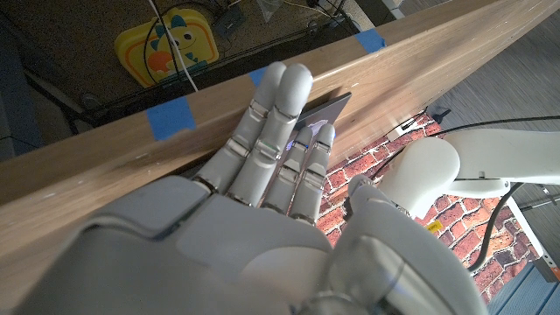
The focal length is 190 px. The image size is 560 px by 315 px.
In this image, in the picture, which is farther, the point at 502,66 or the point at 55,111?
the point at 502,66

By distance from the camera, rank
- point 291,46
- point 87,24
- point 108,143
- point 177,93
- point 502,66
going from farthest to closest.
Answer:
point 502,66, point 291,46, point 177,93, point 87,24, point 108,143

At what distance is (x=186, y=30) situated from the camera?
752mm

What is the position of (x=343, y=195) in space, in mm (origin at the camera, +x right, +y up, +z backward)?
(282, -136, -917)

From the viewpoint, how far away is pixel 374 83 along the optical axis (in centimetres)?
21.0

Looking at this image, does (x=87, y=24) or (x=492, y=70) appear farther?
(x=492, y=70)

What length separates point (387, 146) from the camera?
1.050 metres

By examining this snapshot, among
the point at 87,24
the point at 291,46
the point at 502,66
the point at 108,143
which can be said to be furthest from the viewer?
the point at 502,66

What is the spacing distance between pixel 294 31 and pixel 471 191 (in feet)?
3.357

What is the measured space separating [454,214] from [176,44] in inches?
57.58

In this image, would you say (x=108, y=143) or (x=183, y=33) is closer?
(x=108, y=143)

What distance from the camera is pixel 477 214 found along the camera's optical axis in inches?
39.13

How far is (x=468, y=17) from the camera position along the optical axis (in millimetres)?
198

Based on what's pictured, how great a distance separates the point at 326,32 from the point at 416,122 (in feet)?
2.265

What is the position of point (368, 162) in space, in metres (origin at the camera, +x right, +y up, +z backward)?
(0.437, 0.009, -0.998)

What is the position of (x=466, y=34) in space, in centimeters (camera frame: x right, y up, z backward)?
(23.3, 15.3, -24.7)

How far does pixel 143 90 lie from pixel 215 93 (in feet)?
3.152

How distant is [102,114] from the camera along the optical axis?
0.830 m

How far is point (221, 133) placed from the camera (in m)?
0.134

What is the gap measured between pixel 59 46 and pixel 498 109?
2.566 meters

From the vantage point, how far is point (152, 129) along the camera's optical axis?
0.109 m

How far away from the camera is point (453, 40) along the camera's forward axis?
236 millimetres
